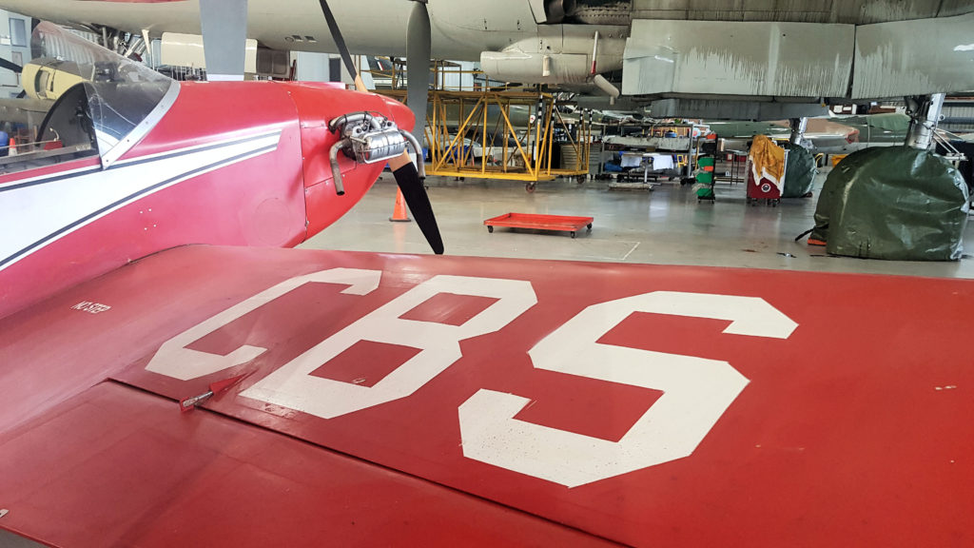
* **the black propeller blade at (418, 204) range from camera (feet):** 11.1
